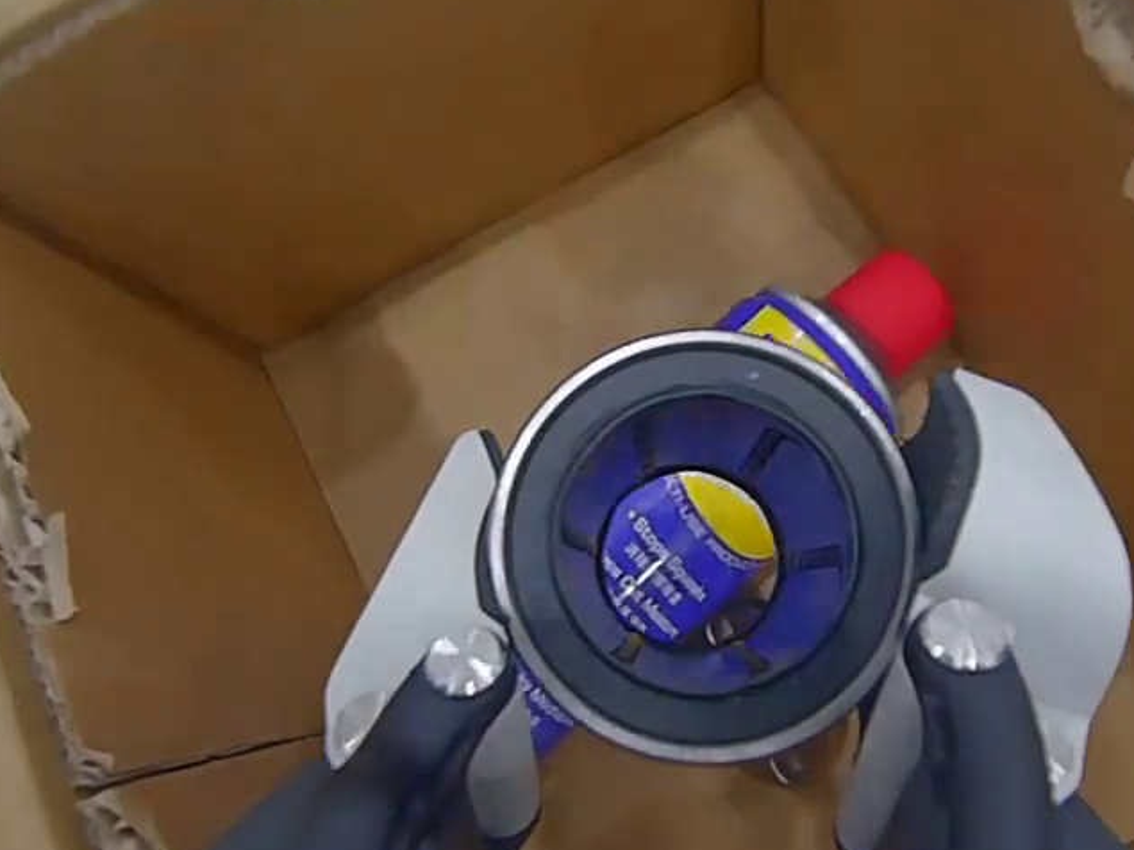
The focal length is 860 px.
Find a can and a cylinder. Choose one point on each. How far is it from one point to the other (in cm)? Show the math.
Can: at (888, 300), depth ≈ 26.5 cm
Cylinder: at (704, 368), depth ≈ 9.7 cm
Offset in the image plane ≈ 7.4 cm
Depth offset = 26.5 − 9.7 = 16.8 cm
Straight-line distance = √(offset in the image plane² + depth offset²) = √(7.4² + 16.8²) = 18.4 cm
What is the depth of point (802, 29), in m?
0.273
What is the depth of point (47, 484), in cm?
17.1
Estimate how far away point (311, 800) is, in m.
0.082
